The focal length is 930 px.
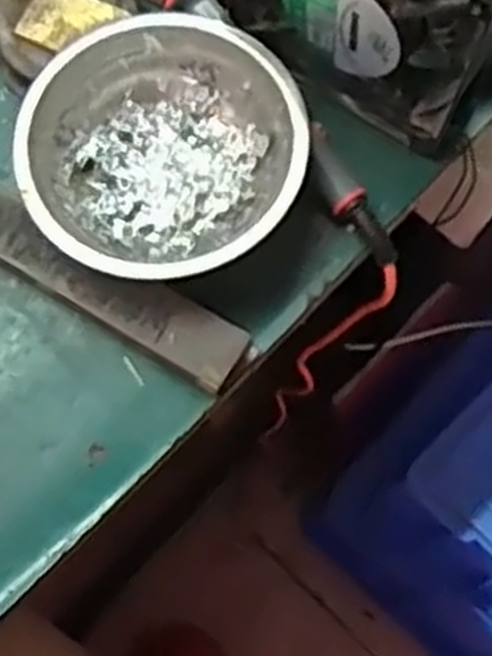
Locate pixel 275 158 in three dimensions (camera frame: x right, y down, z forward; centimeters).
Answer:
(1.3, -7.8, 42.9)

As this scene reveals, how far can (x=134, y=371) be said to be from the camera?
42.3 centimetres

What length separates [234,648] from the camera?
121.1 centimetres

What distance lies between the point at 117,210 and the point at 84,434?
10.7 centimetres

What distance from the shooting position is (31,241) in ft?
1.386

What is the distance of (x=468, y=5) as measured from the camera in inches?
13.66

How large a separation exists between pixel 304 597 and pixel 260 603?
59 mm

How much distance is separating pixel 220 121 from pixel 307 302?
0.329ft

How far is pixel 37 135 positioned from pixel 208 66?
87mm

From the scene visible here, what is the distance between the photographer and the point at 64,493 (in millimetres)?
401

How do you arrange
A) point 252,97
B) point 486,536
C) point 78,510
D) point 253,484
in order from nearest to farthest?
point 78,510
point 252,97
point 486,536
point 253,484

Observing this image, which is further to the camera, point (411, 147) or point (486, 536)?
point (486, 536)

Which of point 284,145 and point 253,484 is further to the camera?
point 253,484

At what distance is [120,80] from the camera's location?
44.5 cm

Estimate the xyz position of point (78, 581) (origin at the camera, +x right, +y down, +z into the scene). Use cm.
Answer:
(-18.2, 27.5, 99.2)

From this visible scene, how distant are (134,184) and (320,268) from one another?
0.096 metres

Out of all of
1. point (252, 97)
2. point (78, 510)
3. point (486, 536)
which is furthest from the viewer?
point (486, 536)

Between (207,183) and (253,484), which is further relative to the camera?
(253,484)

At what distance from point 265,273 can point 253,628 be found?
0.889m

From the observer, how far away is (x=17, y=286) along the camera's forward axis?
0.434m

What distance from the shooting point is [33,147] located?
1.391 feet

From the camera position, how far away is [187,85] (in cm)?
44.9

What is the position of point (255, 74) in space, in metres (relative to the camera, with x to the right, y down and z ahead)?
(0.004, -0.117, 0.432)
